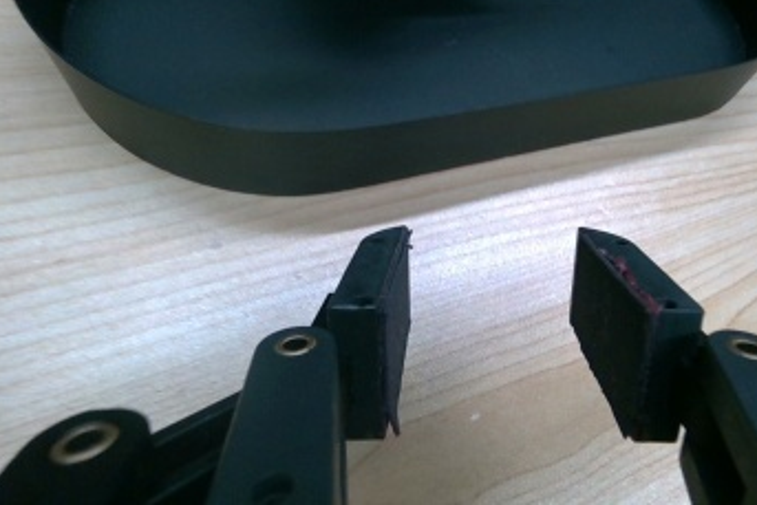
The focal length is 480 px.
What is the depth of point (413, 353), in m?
0.130
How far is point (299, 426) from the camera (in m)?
0.054
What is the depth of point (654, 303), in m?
0.073
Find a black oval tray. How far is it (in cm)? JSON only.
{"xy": [420, 142], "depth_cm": 14.2}
